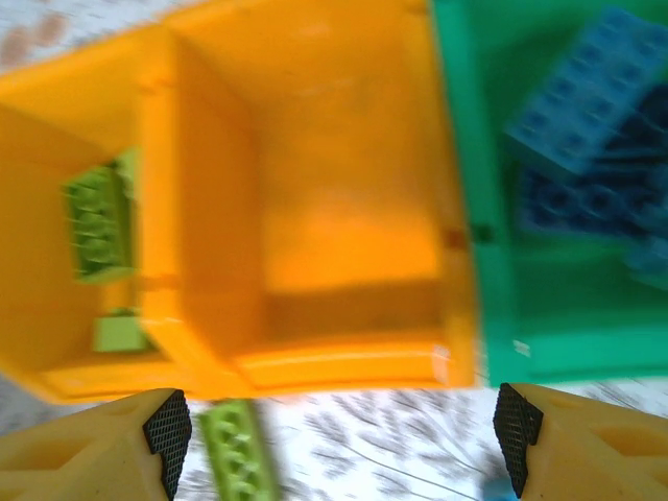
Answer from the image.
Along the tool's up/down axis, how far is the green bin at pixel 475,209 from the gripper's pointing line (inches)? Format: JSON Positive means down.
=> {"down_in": -1.1}
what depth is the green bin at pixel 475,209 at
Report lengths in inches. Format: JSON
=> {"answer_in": 5.2}
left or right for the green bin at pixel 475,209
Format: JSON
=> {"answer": "right"}
